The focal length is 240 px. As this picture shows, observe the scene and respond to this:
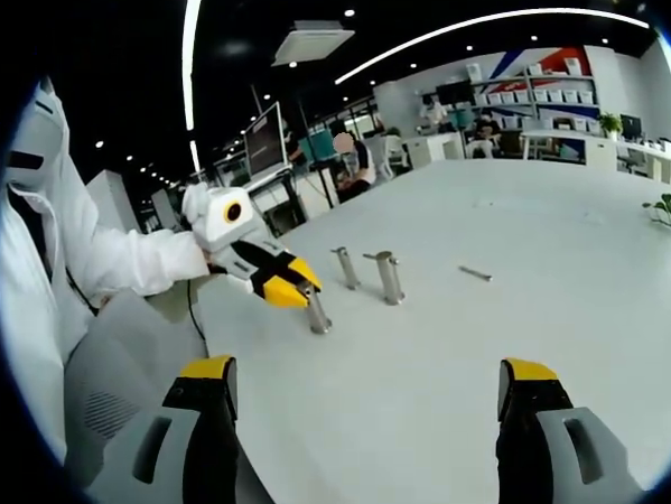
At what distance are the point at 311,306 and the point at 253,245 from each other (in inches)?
4.31

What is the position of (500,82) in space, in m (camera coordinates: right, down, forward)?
(3.299, -3.618, 3.086)

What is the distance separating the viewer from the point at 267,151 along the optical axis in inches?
32.57

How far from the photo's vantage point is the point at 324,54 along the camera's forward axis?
9.063 ft

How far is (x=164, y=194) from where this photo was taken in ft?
12.864

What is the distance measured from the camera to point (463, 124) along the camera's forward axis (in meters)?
3.259

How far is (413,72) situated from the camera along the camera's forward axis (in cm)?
422.6

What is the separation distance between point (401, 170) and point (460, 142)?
1.166 m

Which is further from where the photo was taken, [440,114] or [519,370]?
[440,114]

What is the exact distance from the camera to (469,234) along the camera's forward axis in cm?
35.9

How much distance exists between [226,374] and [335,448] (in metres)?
0.127

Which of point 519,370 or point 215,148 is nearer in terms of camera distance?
point 519,370

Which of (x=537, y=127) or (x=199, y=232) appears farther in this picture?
(x=537, y=127)

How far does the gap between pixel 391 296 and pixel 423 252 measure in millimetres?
124

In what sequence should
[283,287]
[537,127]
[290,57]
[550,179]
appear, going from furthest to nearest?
[537,127]
[290,57]
[550,179]
[283,287]

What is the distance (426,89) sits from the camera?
4267 mm

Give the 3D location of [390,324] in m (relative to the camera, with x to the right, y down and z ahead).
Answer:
(0.060, 0.080, 0.251)

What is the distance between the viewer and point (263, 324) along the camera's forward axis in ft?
1.080

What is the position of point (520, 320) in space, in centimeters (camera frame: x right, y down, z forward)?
(18.3, 6.9, 17.7)

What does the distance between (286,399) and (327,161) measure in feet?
6.613

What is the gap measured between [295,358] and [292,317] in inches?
3.19

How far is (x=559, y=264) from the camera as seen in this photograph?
0.208 m

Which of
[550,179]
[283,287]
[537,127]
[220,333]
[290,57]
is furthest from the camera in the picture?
[537,127]
